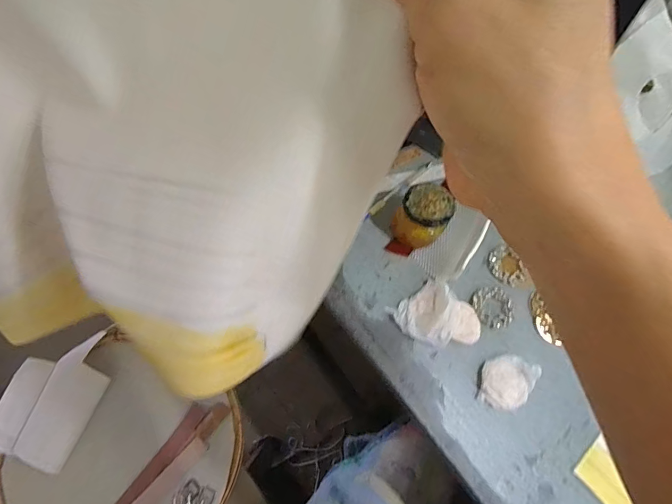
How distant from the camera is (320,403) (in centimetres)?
108.7

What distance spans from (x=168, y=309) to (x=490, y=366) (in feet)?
1.246

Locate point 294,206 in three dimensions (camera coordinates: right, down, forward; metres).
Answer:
(-0.019, -0.021, 0.180)

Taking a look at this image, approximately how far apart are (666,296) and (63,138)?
32.7cm

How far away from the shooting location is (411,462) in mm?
587

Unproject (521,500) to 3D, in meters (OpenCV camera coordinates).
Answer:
(0.185, 0.250, 0.422)

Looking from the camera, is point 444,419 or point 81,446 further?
point 81,446

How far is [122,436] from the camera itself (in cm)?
58.0

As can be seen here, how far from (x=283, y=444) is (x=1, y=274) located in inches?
34.01

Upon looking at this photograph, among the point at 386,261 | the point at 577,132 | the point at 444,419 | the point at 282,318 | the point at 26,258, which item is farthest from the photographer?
the point at 386,261

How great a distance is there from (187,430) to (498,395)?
1.455 ft

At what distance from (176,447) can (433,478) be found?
1.237 ft

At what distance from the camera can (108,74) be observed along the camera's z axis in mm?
226

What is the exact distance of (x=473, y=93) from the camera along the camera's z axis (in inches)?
4.81

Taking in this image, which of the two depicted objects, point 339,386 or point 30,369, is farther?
point 339,386

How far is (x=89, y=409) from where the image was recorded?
23.08 inches

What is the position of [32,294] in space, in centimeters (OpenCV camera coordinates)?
(-29.9, 4.2, 37.1)

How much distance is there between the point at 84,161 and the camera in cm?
23.7

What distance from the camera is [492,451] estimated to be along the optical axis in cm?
43.7

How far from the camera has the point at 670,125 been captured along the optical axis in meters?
0.628

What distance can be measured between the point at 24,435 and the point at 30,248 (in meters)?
0.390

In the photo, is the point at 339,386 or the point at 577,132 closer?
the point at 577,132

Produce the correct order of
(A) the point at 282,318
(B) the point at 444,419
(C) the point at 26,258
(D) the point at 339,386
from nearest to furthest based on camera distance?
(A) the point at 282,318, (C) the point at 26,258, (B) the point at 444,419, (D) the point at 339,386
